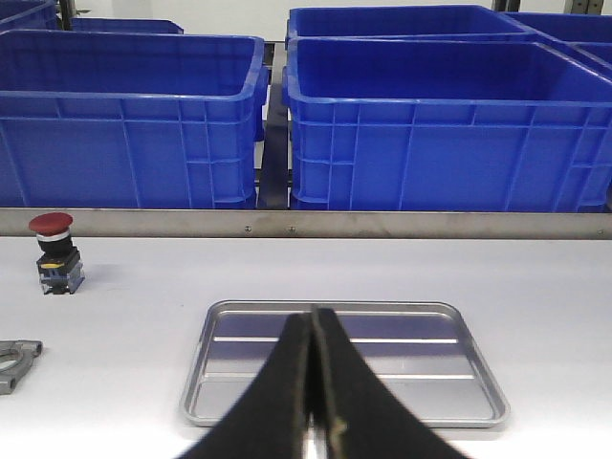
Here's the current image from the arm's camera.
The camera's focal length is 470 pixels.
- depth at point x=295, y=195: 611 mm
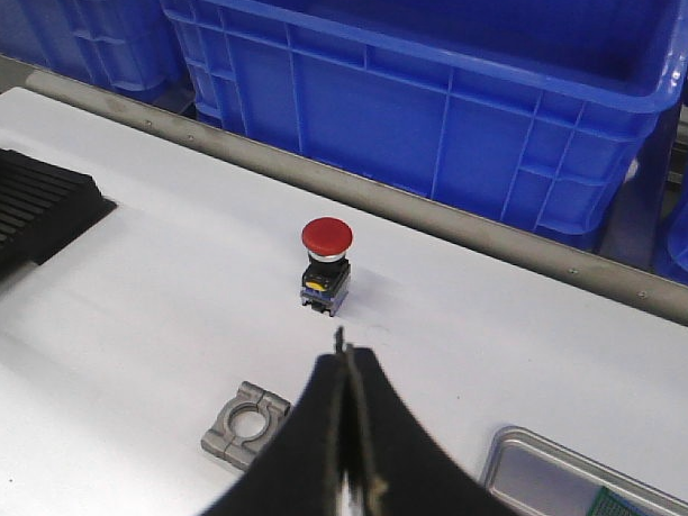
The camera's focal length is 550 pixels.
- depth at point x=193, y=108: 605 mm
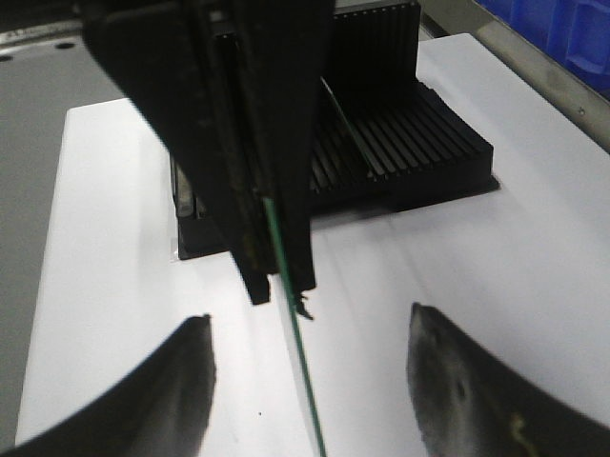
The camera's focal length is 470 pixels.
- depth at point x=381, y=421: 275 mm
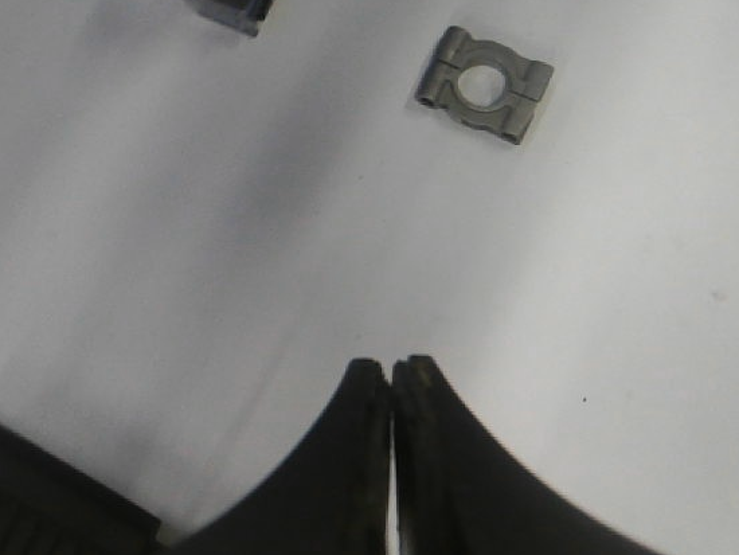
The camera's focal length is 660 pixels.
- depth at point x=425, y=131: 309 mm
